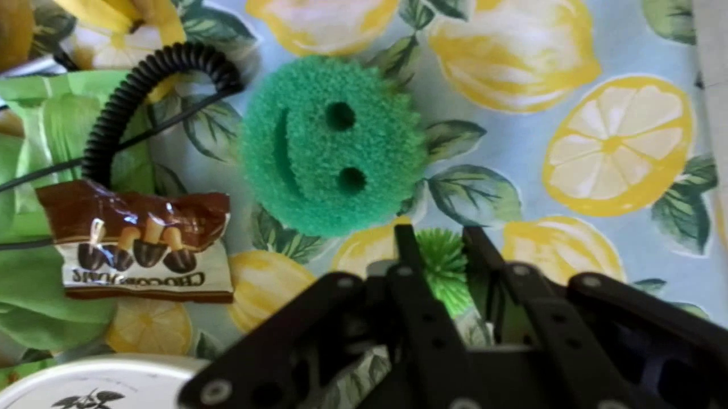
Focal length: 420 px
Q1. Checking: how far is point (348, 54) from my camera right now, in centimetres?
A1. 23.6 centimetres

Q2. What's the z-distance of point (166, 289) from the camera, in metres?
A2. 0.279 metres

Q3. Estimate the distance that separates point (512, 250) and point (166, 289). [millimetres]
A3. 225 millimetres

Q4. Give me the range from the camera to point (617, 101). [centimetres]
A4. 22.2 centimetres

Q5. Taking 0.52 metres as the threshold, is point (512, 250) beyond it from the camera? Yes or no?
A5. no

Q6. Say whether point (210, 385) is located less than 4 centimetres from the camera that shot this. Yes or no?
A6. no

